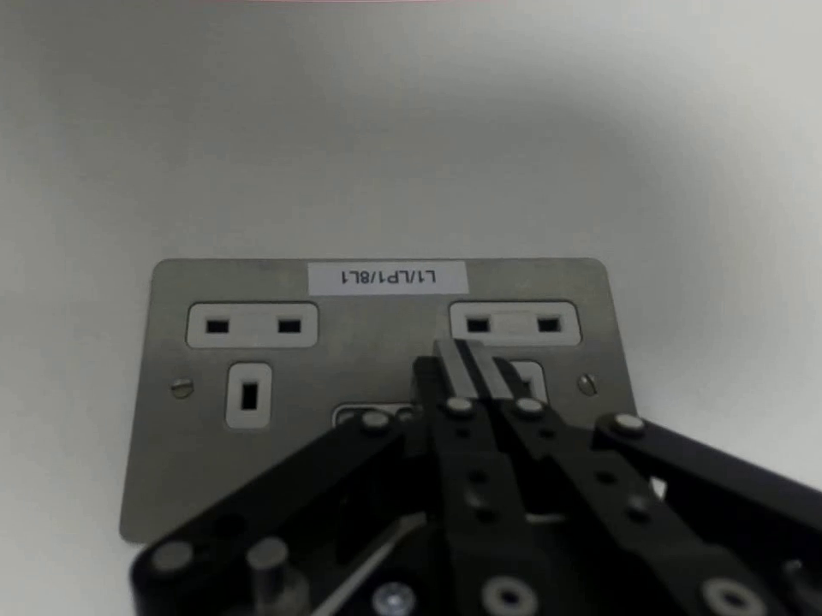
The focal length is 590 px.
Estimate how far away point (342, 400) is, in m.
0.17
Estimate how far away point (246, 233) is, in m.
0.20
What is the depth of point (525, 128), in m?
0.21
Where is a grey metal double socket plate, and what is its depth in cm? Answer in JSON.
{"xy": [195, 459], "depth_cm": 16.6}
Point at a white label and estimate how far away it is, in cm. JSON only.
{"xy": [343, 276], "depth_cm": 18.9}
